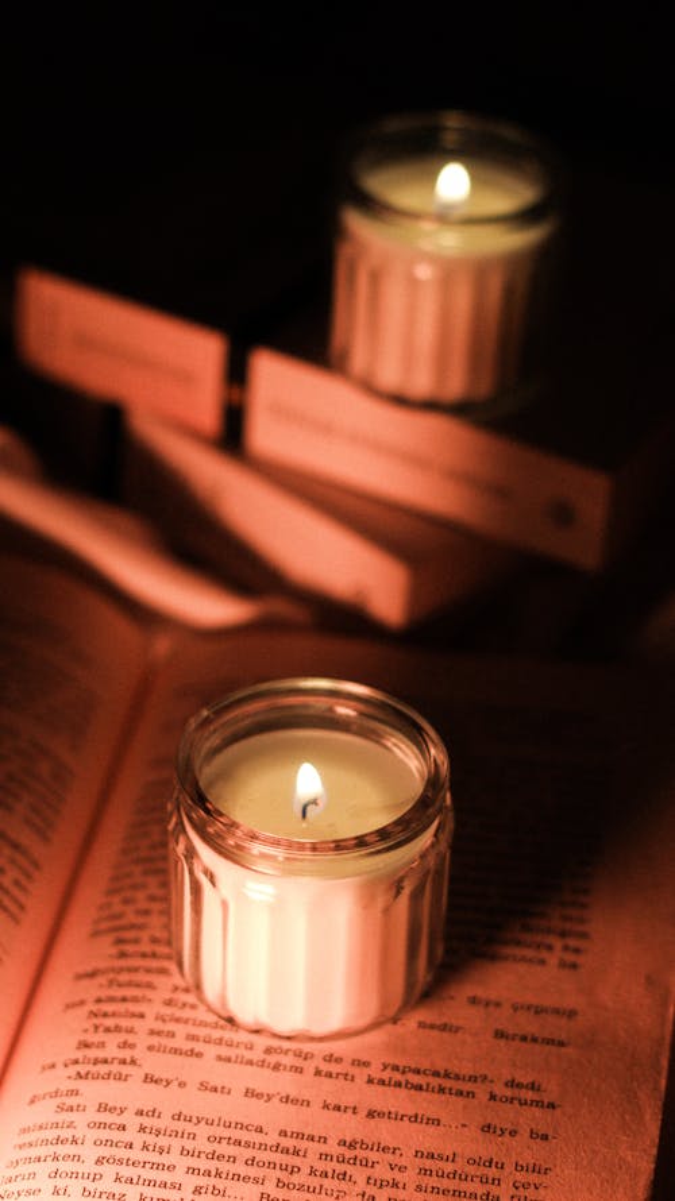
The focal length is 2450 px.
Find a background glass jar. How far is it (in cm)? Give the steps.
Pixel: (443, 258)
Opposite edges: (432, 401), (456, 112)
Span in pixels = √((456 − 432)² + (401 − 112)²) = 290 px
Real span ≈ 7.4 cm
Depth = focal length × real span ÷ span in pixels = 2450 × 7.4 ÷ 290 = 62.5 cm
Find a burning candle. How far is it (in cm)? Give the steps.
Pixel: (311, 856)
Opposite edges: (305, 1034), (316, 680)
Span in pixels = √((316 − 305)² + (1034 − 680)²) = 354 px
Real span ≈ 7.4 cm
Depth = focal length × real span ÷ span in pixels = 2450 × 7.4 ÷ 354 = 51.2 cm
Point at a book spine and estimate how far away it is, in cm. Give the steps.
Pixel: (424, 460)
Opposite edges: (246, 396), (605, 528)
Span in pixels = √((605 − 246)² + (528 − 396)²) = 382 px
Real span ≈ 9.9 cm
Depth = focal length × real span ÷ span in pixels = 2450 × 9.9 ÷ 382 = 63.5 cm
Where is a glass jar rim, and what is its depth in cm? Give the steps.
Pixel: (316, 714)
Opposite edges: (176, 763), (448, 763)
Span in pixels = 448 − 176 = 272 px
Real span ≈ 5.8 cm
Depth = focal length × real span ÷ span in pixels = 2450 × 5.8 ÷ 272 = 52.2 cm
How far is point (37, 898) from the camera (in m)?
0.543
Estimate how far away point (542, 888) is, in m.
0.547
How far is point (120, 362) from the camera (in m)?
0.664
